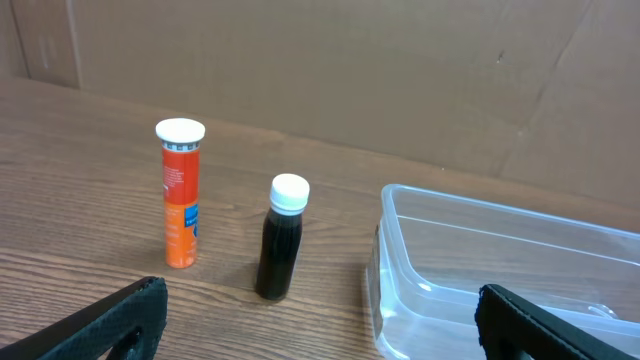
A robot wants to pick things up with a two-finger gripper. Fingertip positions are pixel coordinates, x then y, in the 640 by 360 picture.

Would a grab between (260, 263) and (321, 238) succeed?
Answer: No

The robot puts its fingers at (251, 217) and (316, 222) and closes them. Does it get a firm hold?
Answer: Yes

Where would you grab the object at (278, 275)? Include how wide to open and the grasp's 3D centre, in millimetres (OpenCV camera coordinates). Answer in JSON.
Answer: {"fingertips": [[253, 211], [314, 222]], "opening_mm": 50, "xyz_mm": [-30, 29, 262]}

